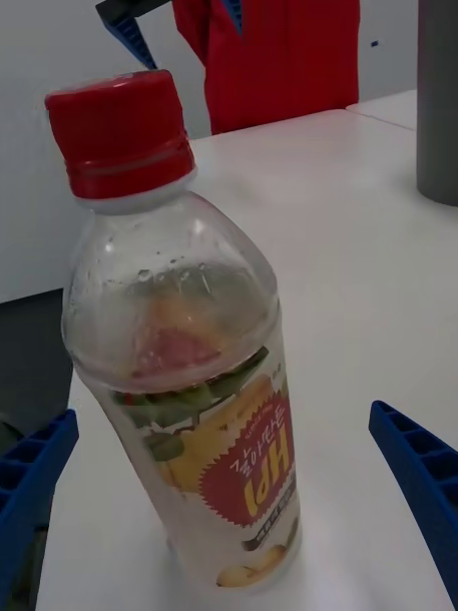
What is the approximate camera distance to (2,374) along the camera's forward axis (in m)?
1.524

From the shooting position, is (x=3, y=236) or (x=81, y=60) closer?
(x=81, y=60)

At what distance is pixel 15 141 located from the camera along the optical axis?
1483 millimetres

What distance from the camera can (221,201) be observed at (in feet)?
1.905

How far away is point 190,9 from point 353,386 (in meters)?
1.027

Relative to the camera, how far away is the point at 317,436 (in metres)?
0.237

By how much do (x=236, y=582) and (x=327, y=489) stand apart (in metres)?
0.069

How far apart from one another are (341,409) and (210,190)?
0.458 meters

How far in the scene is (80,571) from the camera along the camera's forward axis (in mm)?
191

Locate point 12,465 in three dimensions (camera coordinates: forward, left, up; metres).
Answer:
(0.106, 0.060, -0.044)

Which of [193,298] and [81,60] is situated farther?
[81,60]

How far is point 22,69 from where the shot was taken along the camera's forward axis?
136.1cm

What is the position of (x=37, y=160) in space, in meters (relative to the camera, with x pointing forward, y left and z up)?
(1.543, 0.763, 0.579)

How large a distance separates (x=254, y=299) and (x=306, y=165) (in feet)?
2.041

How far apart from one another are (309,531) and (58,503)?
14.1 centimetres

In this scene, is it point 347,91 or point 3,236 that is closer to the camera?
point 347,91

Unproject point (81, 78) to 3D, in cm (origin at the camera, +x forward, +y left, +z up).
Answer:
(142.2, 54.1, 83.6)

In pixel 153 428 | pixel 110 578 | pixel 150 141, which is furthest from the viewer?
pixel 110 578

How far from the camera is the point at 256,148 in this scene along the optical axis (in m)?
0.800

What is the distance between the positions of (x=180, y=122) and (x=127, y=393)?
0.067 metres

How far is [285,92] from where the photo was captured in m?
0.944

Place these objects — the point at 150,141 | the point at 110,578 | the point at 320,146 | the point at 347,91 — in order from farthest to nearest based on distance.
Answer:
1. the point at 347,91
2. the point at 320,146
3. the point at 110,578
4. the point at 150,141

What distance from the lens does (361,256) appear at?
1.332ft
